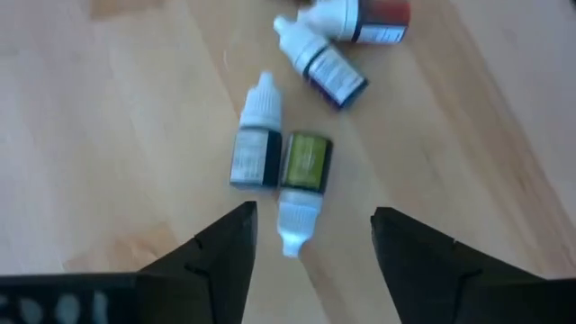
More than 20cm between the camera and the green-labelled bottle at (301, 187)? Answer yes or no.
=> no
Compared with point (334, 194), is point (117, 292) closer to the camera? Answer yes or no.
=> yes
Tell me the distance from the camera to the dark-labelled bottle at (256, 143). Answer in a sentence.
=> It's 11.1cm away.
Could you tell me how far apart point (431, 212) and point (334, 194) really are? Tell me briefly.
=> Straight line: 4.6cm.
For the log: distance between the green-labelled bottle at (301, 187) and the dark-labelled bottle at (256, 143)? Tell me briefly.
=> Looks like 2.4cm.
